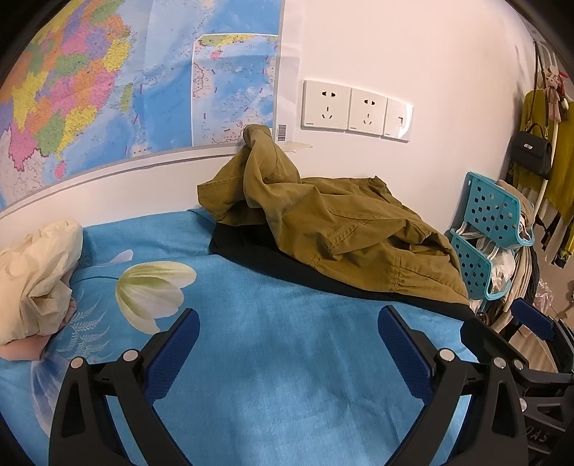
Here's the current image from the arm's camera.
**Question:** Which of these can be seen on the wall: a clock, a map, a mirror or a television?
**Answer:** Map

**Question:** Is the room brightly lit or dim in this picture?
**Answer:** Brightly lit

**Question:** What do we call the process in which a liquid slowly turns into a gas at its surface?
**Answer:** That process is called evaporation.

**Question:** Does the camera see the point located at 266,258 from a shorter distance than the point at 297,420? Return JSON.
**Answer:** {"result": false}

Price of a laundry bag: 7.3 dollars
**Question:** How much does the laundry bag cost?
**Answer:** The laundry bag costs 7.3 dollars.

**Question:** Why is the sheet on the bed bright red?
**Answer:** The sheet on the bed is actually blue, not red.

